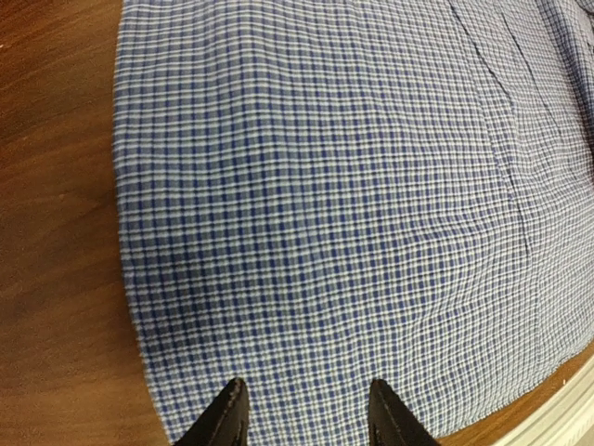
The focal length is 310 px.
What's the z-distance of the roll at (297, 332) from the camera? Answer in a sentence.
No roll in view, so I can't say.
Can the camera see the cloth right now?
Yes
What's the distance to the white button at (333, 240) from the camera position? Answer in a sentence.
I don't see a white button.
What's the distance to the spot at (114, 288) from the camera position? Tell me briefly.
Maybe 14.5 cm.
